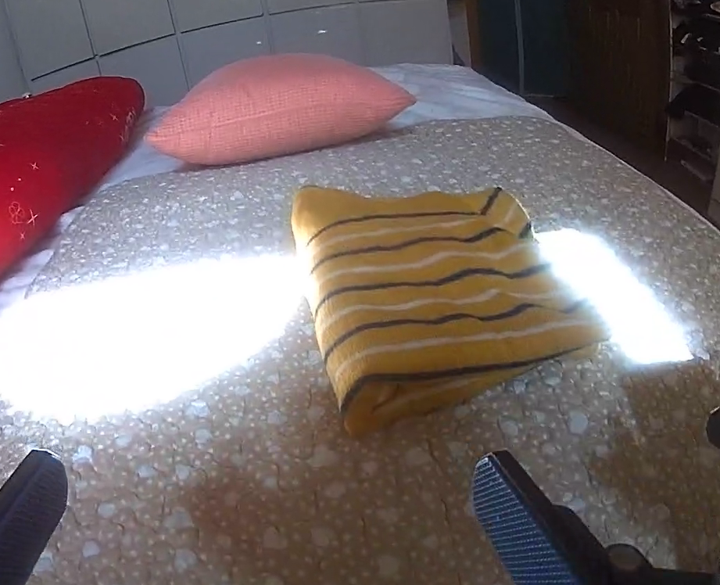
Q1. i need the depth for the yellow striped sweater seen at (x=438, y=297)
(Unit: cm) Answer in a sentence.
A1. The camera is 33 cm from the yellow striped sweater seen at (x=438, y=297).

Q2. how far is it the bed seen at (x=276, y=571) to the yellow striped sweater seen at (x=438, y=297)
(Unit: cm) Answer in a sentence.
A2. It's about 20 cm.

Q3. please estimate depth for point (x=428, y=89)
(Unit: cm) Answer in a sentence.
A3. Point (x=428, y=89) sits about 109 cm away.

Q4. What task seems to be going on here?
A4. It looks like a striped cloth item is being folded on a bed.

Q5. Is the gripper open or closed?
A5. The gripper is open.

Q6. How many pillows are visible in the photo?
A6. There are two pillows.

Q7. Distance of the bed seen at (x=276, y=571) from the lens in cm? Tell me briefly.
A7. Roughly 22 cm from the viewpoint.

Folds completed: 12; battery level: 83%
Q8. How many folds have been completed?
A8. 12 folds

